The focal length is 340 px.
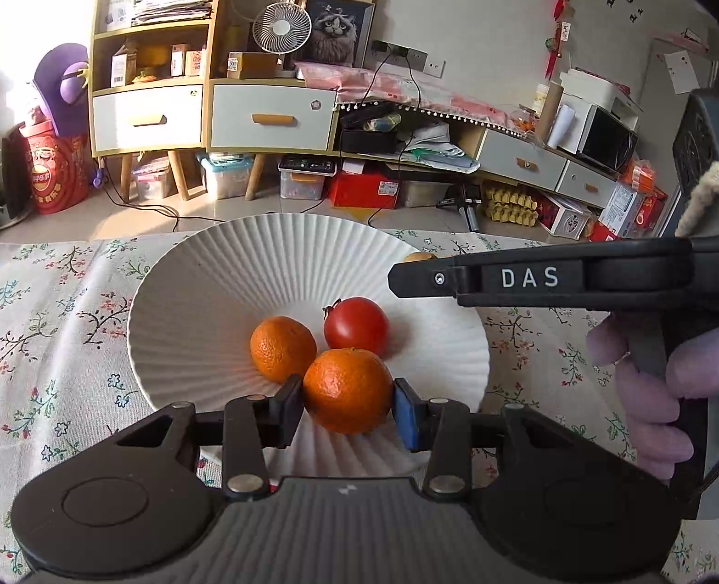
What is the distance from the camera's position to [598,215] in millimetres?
1467

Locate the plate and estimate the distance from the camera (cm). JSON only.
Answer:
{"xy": [197, 285], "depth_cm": 19.8}

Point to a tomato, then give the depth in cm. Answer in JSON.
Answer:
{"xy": [356, 325], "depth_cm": 19.1}

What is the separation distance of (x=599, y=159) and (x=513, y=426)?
1663 millimetres

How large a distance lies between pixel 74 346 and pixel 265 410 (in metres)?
0.17

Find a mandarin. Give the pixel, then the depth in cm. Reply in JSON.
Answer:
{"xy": [282, 348], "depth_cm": 16.9}

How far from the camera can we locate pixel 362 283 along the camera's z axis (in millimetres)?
248

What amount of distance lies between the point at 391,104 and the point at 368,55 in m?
0.30

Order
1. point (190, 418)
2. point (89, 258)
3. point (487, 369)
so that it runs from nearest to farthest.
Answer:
point (190, 418)
point (487, 369)
point (89, 258)

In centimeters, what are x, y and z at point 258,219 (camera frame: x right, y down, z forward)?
(-7.7, -5.6, 24.9)

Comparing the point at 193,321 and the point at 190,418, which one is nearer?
the point at 190,418

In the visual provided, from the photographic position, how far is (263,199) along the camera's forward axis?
1068 mm

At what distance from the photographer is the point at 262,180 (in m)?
1.08

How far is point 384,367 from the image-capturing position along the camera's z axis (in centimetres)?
13.5

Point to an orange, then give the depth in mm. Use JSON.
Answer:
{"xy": [347, 390], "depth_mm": 123}

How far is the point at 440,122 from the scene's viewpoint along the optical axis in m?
1.07

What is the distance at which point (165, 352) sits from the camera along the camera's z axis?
148 millimetres

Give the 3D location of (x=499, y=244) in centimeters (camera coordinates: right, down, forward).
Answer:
(16.7, -5.8, 38.2)

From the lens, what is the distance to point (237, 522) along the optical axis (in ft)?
0.15

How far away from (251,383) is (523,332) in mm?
220

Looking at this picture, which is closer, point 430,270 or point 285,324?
point 430,270
